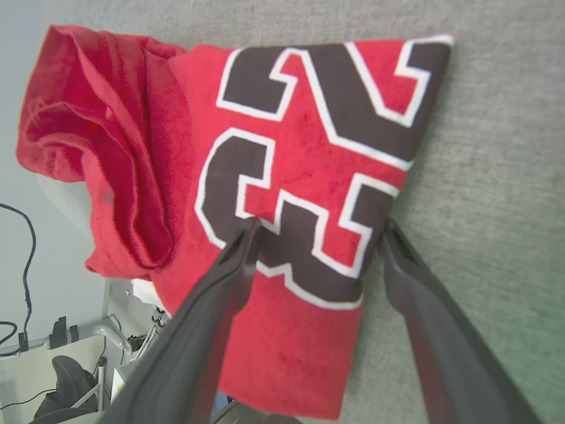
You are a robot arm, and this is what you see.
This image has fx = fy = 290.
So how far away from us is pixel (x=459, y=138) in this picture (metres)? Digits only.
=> 0.084
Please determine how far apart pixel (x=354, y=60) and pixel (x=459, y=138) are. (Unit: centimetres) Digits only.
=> 4.2
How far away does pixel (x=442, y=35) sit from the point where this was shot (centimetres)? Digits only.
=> 8.5
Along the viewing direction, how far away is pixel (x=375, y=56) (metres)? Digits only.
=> 0.086
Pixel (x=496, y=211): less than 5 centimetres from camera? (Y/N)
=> N
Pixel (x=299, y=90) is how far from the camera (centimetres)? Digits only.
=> 9.9
